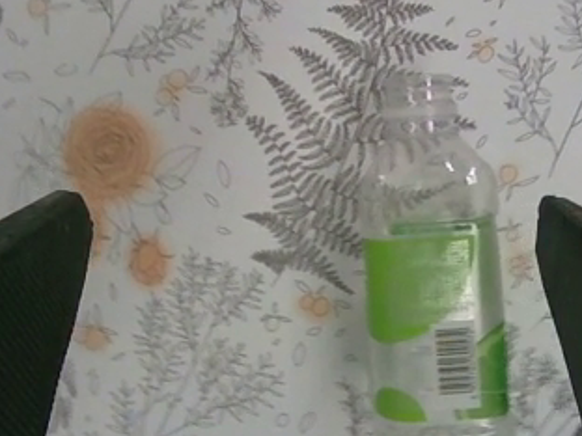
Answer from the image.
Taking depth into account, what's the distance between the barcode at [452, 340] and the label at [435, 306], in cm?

1.5 cm

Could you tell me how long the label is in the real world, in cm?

7.7 cm

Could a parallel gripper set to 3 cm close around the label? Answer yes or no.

no

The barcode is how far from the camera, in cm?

28.1 cm

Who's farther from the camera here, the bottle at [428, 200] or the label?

the bottle

